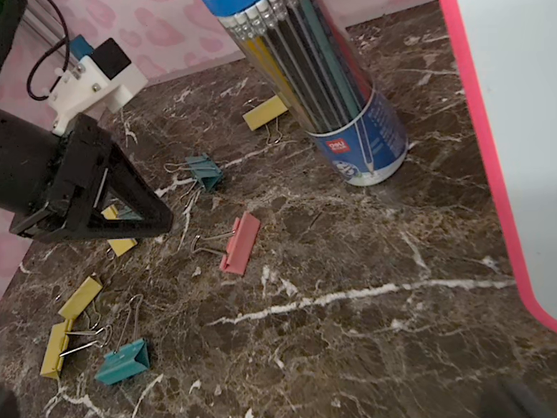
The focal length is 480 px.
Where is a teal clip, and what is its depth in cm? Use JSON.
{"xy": [128, 362], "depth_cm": 43.8}
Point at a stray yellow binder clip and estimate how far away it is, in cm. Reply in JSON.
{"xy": [56, 344], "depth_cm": 51.1}
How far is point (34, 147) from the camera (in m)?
0.302
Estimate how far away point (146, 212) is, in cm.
35.2
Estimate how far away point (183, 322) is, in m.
0.449
